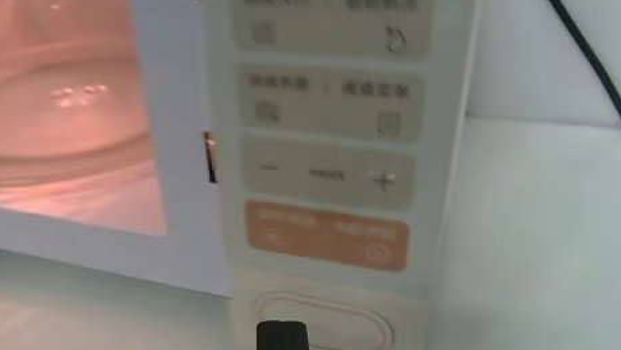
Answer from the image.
* **dist the button at pixel (x=326, y=325) to the orange key at pixel (x=328, y=235) (centimetres):** 5
* **the orange key tip-to-tip length (centimetres):** 6
